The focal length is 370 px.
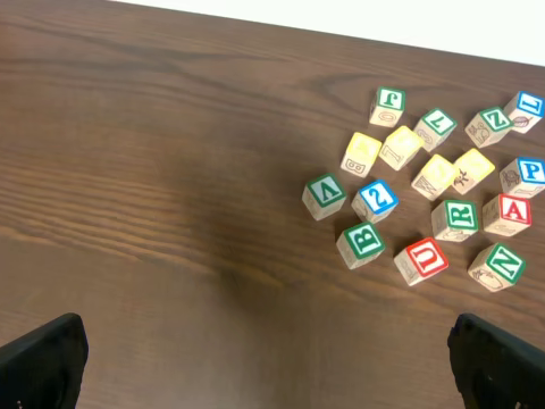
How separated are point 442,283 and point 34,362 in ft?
1.15

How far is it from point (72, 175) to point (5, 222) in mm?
76

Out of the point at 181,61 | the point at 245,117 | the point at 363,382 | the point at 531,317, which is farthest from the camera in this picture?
the point at 181,61

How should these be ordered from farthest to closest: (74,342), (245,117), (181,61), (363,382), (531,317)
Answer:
1. (181,61)
2. (245,117)
3. (531,317)
4. (363,382)
5. (74,342)

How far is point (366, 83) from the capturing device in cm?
46.0

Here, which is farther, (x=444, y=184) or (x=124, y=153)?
(x=124, y=153)

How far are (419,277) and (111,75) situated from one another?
0.41m

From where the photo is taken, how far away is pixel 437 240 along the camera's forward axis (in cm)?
37.2

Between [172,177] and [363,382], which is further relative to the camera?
[172,177]

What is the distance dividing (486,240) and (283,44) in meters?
0.34

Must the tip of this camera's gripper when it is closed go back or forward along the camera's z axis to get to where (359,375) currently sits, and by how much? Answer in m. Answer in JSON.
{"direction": "forward", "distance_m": 0.217}

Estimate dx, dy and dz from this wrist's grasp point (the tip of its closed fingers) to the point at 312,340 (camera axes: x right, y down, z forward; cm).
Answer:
(3.8, 8.5, 22.8)

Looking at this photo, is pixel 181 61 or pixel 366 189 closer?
pixel 366 189

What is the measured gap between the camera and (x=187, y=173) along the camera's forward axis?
0.39 meters

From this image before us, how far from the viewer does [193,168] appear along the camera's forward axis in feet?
1.29

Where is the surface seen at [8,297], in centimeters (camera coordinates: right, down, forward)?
(-23.6, 8.3, 32.2)

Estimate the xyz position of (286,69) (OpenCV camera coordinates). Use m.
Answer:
(0.017, -0.169, 0.463)

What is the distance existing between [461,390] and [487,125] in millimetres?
389

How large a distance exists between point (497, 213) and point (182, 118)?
345 millimetres

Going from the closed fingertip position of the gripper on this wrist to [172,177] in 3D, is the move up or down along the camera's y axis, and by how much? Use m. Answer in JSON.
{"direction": "up", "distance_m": 0.062}

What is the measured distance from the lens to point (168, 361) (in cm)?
30.8

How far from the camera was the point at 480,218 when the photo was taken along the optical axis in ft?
1.27

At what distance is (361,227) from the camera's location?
34.0 cm

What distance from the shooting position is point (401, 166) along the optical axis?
1.300 ft

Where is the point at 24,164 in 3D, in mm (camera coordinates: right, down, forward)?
(-263, -43, 383)

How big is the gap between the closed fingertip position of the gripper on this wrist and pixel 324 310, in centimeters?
25.2

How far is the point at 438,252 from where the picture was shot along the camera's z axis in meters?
0.33
